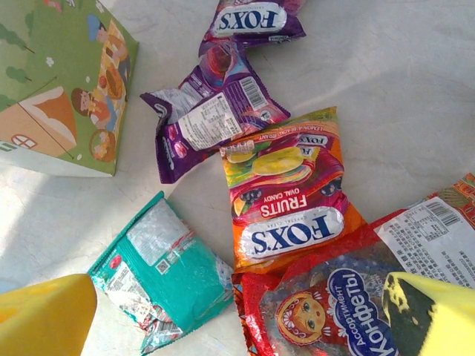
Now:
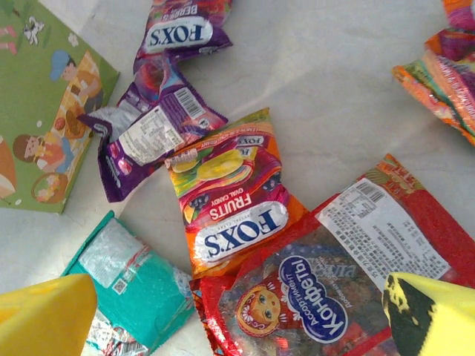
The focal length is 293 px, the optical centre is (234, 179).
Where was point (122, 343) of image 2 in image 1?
[158, 320]
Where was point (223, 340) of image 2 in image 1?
[259, 340]
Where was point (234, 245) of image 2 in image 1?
[282, 246]
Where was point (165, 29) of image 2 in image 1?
[236, 13]
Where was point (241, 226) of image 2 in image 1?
[292, 228]
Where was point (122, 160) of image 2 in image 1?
[178, 143]
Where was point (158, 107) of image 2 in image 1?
[221, 94]
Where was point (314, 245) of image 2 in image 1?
[370, 261]
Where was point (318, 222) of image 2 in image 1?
[377, 237]
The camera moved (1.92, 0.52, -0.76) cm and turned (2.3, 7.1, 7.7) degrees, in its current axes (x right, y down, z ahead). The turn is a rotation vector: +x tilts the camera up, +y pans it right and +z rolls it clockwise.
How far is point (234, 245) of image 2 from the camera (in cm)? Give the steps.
Same point in image 1: (282, 246)
Lens distortion: small
Corrected for the turn = (282, 246) rotated by (-2.3, -7.1, -7.7) degrees = (255, 253)
Disparity in x = 255 - 234 = 21 px
Pixels from centre = 255 - 234 = 21 px
Depth = (focal length * move right - pixels from centre * move ahead) / disparity = (293 * 1.92 - 21 * (-0.76)) / 21 = (562.56 - (-15.96)) / 21 = 578.52 / 21 = 27.5 cm
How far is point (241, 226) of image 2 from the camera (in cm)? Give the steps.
Same point in image 1: (292, 228)
Lens distortion: small
Corrected for the turn = (292, 228) rotated by (-2.3, -7.1, -7.7) degrees = (262, 233)
Disparity in x = 262 - 241 = 21 px
Pixels from centre = 262 - 234 = 28 px
Depth = (focal length * move right - pixels from centre * move ahead) / disparity = (293 * 1.92 - 28 * (-0.76)) / 21 = (562.56 - (-21.28)) / 21 = 583.84 / 21 = 27.8 cm
